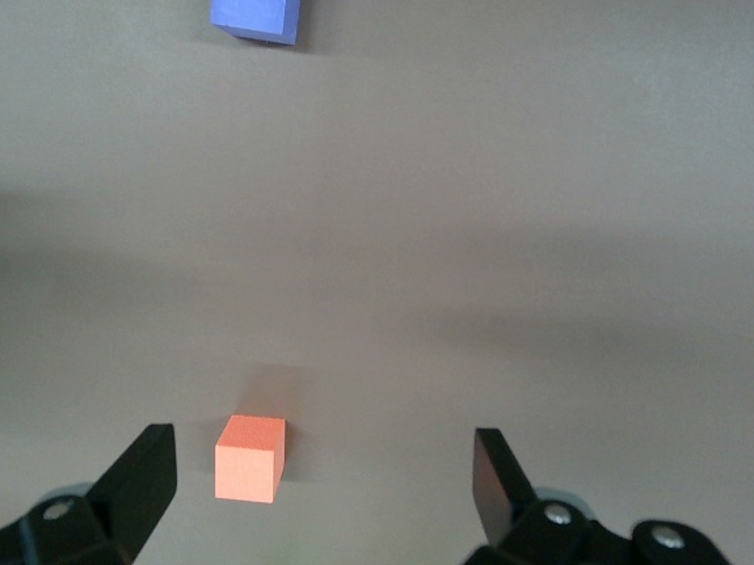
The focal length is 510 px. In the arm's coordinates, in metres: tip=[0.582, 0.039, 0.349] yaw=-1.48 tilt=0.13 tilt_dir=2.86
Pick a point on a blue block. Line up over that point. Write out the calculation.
Blue block: pixel (256, 0)
Where the gripper would land: (364, 231)
Offset right in the picture ≈ -0.079 m
Offset up in the picture ≈ 0.198 m
Picture right, in the arm's axes = (cos(yaw), sin(yaw)) = (cos(-1.48), sin(-1.48)) = (0.091, -0.996)
Picture up, in the arm's axes = (-sin(yaw), cos(yaw)) = (0.996, 0.091)
Move = offset right · picture right + offset up · picture up = -0.079 · (0.091, -0.996) + 0.198 · (0.996, 0.091) = (0.190, 0.097) m
Goal = tip + move = (0.582, 0.039) + (0.190, 0.097) = (0.772, 0.136) m
Distance to move = √(0.190² + 0.097²) = 0.213 m
Lined up to begin with (within 0.02 m)? 0.213 ≥ 0.02, so no
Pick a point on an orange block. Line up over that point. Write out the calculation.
Orange block: pixel (249, 446)
Where the gripper would land: (364, 231)
Offset right in the picture ≈ -0.118 m
Offset up in the picture ≈ -0.213 m
Picture right, in the arm's axes = (cos(yaw), sin(yaw)) = (cos(-1.48), sin(-1.48)) = (0.091, -0.996)
Picture up, in the arm's axes = (-sin(yaw), cos(yaw)) = (0.996, 0.091)
Move = offset right · picture right + offset up · picture up = -0.118 · (0.091, -0.996) + (-0.213) · (0.996, 0.091) = (-0.223, 0.098) m
Goal = tip + move = (0.582, 0.039) + (-0.223, 0.098) = (0.359, 0.137) m
Distance to move = √((-0.223)² + 0.098²) = 0.244 m
Lined up to begin with (within 0.02 m)? 0.244 ≥ 0.02, so no
